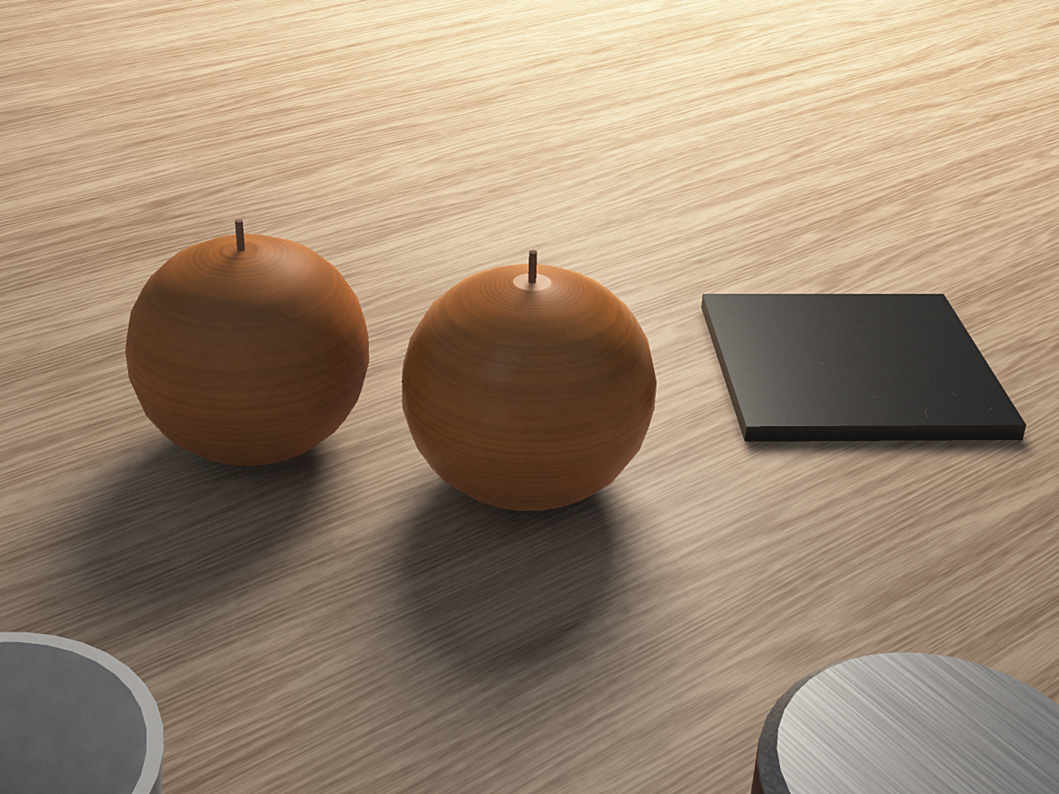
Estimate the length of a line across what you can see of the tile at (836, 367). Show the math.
Real size: about 10.1 cm
Endpoints: (721, 367), (989, 367)
Size in pixels = 989 - 721 = 268 px
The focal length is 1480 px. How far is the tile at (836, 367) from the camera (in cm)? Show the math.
Depth = focal length * real size / size in pixels = 1480 * 10.1 / 268 = 55.8 cm
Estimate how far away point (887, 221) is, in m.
0.679
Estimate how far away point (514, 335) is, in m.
0.437
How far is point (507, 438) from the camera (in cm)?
43.6
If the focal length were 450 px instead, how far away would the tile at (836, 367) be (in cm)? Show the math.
Depth = focal length * real size / size in pixels = 450 * 10.1 / 268 = 17.0 cm
